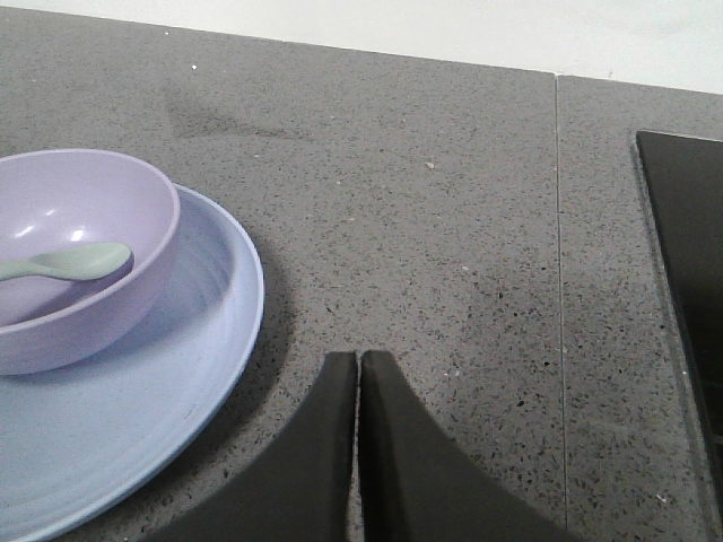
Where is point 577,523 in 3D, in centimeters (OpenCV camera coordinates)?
(8.3, 10.5, 21.7)

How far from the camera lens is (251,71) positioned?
0.517m

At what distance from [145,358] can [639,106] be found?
1.430 feet

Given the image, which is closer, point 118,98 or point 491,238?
point 491,238

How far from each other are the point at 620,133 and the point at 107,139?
39.4 centimetres

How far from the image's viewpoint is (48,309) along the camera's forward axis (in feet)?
0.924

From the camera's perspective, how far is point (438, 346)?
0.280 meters

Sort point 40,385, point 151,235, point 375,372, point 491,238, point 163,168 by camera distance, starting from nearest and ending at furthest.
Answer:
point 375,372 → point 40,385 → point 151,235 → point 491,238 → point 163,168

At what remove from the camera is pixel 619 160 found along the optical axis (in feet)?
1.361

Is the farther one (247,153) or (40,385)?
(247,153)

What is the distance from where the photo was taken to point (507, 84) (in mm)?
508

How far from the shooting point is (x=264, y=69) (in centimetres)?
52.2

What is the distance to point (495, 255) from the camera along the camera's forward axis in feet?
1.093

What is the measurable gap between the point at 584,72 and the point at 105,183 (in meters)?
0.425

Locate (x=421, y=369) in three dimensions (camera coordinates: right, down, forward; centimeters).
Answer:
(2.8, 5.8, 26.9)

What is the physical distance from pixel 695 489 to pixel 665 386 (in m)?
0.051

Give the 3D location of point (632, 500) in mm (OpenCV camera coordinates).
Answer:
(107, 100, 224)

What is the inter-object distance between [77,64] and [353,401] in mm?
535

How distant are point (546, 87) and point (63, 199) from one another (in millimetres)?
399

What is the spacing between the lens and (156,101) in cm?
46.9

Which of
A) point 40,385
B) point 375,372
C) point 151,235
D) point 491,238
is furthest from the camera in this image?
point 491,238

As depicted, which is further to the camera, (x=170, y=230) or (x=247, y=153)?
(x=247, y=153)

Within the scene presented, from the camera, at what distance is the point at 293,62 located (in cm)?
53.4
